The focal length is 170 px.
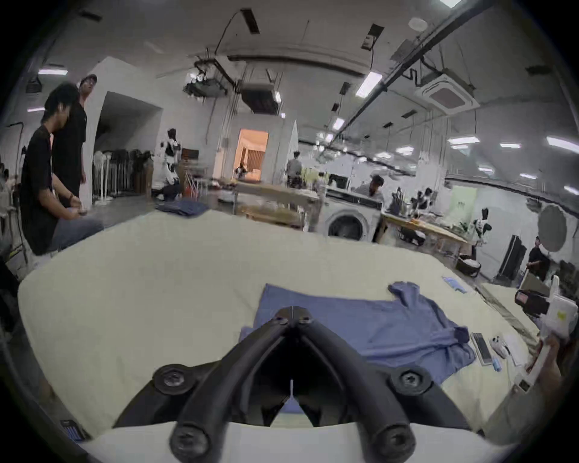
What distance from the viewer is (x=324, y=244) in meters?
0.91

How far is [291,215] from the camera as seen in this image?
2017mm

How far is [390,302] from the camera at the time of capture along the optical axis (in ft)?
1.59

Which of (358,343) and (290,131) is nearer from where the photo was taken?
(358,343)

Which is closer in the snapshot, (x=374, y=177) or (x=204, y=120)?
(x=374, y=177)

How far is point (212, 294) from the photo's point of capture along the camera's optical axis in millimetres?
385

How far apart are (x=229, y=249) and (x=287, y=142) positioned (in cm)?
627.2

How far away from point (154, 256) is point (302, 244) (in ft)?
2.11

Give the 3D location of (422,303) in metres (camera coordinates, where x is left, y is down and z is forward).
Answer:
(-0.494, 0.266, 0.483)

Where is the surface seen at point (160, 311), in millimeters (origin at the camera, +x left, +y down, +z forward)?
(283, 174, 279)

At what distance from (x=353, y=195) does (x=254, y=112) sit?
239.99 inches

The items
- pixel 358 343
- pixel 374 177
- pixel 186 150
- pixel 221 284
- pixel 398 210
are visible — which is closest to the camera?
pixel 358 343

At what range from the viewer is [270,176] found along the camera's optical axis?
246.26 inches

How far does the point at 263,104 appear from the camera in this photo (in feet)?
15.19

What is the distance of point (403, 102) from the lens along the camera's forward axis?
15.633 ft

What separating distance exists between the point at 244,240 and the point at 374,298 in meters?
0.57

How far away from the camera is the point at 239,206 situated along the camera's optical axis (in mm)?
1906

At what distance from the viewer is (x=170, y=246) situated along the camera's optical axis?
524 mm

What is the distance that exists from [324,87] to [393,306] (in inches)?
333.79

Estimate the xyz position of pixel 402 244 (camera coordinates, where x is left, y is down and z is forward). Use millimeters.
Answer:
(-2808, 299, 3698)

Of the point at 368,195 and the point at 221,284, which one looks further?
the point at 368,195

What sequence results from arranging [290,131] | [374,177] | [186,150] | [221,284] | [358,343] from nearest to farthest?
[358,343]
[221,284]
[374,177]
[186,150]
[290,131]

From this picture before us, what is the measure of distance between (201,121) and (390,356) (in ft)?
22.72
